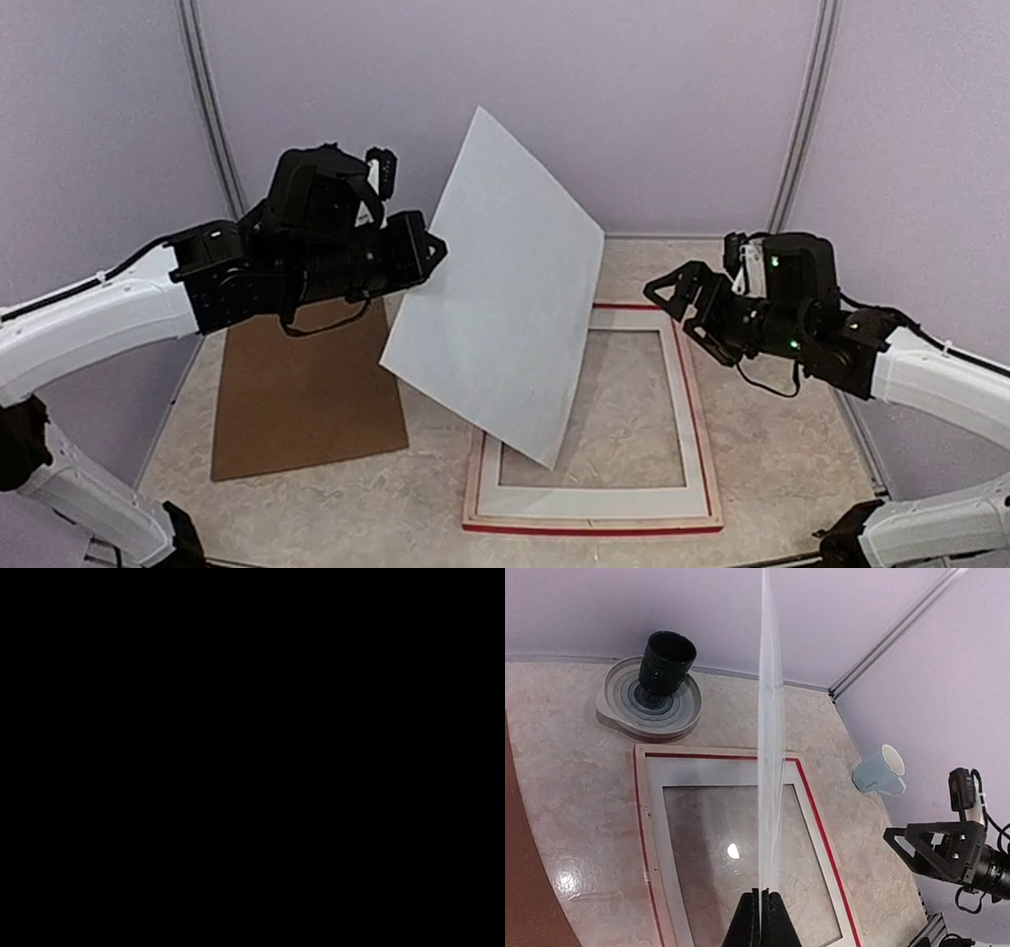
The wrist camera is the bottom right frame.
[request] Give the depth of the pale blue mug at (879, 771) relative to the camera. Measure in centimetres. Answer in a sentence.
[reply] The pale blue mug at (879, 771) appears at a camera distance of 60.7 centimeters.
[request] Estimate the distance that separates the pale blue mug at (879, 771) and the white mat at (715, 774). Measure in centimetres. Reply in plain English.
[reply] Straight-line distance, the pale blue mug at (879, 771) to the white mat at (715, 774): 36.1 centimeters.
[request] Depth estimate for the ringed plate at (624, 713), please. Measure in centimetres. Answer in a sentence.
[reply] Seen from the camera, the ringed plate at (624, 713) lies at a depth of 44.4 centimeters.
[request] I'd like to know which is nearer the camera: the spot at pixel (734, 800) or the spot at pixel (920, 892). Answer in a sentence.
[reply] Looking at the spot at pixel (734, 800) and the spot at pixel (920, 892), what sits nearer the lens is the spot at pixel (734, 800).
